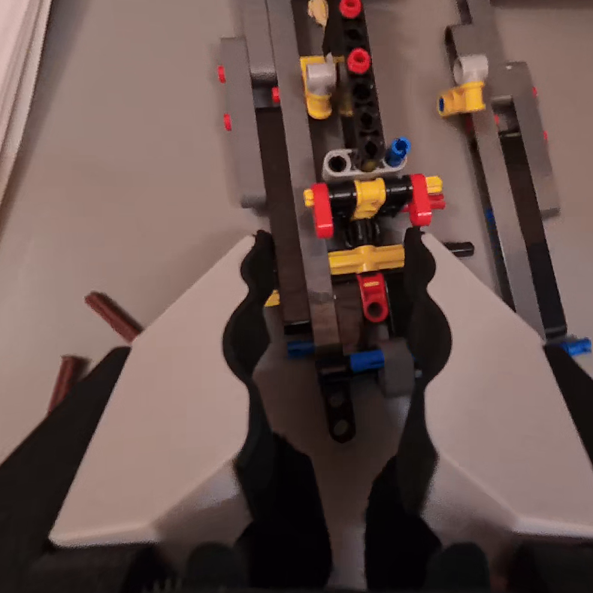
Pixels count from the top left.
If you measured straight from point (586, 123) to point (238, 306) with a ruler, what would you get, in centimetres? approximately 14.5 centimeters
Could you estimate how far point (238, 306) is from the camera, in centimetres? approximately 10.5 centimeters
What depth does the camera see point (528, 360) at, in centimetres? approximately 8.7 centimeters
So how far away from us is point (586, 123) in this picture, in centimetres? approximately 16.3 centimeters
